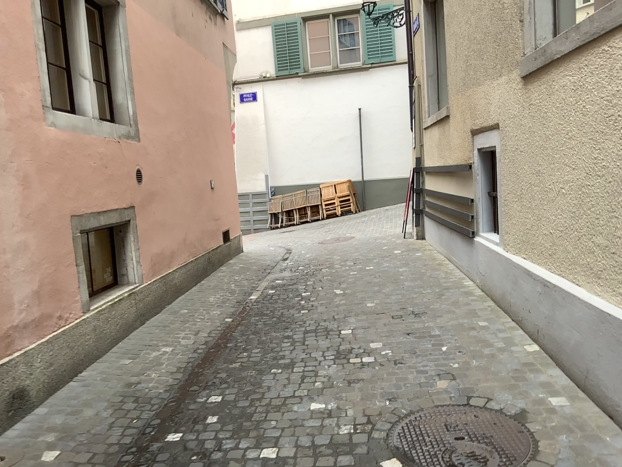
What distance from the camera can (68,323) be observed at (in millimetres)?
3854

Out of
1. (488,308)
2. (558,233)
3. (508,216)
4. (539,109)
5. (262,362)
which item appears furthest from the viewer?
(488,308)

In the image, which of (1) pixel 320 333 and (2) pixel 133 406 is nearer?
(2) pixel 133 406

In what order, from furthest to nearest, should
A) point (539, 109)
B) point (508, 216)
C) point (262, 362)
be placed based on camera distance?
point (508, 216) > point (262, 362) > point (539, 109)

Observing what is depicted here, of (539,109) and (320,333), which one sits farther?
(320,333)

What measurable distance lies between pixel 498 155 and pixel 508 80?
2.32 feet

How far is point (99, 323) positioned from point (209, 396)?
54.2 inches

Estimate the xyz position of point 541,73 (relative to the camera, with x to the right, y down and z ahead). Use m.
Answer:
(1.59, -1.08, 3.48)

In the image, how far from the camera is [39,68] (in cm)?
364

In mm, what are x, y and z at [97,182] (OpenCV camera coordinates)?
(-1763, -433, 4375)

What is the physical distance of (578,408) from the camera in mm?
2834

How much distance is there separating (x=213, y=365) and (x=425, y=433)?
192cm

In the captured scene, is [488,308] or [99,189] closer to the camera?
[99,189]

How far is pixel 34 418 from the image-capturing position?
326 cm

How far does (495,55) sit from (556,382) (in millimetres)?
2694

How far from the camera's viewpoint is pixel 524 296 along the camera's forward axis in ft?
12.9

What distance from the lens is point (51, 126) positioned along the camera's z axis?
3803 mm

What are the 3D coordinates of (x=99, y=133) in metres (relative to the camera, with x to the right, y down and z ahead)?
(-1.81, -0.88, 4.55)

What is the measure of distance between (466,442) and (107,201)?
135 inches

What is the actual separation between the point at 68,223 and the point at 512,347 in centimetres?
341

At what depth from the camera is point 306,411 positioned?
315 cm

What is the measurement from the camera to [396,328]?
14.8 feet

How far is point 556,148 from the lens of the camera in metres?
3.31
